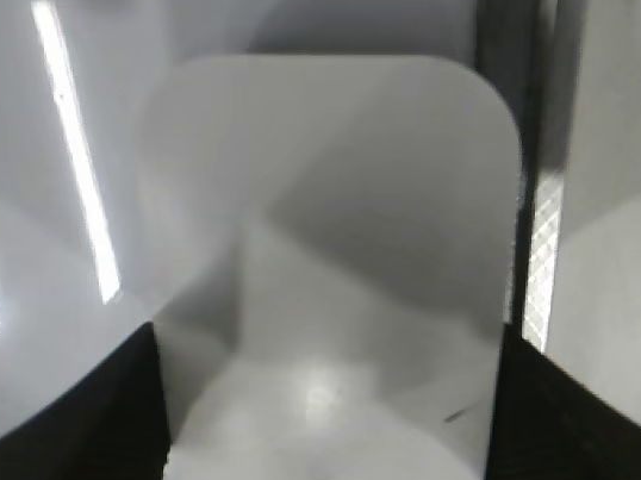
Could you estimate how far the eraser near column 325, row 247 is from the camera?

Its depth is about 9.5 centimetres.

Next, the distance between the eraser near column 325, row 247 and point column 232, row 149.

My estimate is 2.2 centimetres.

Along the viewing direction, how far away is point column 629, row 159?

Somewhere near 11.5 centimetres.

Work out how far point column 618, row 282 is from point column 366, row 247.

That's roughly 6.7 centimetres.

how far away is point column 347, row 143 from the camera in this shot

Roughly 9.0 centimetres.

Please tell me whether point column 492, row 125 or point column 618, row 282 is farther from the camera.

It would be point column 618, row 282.

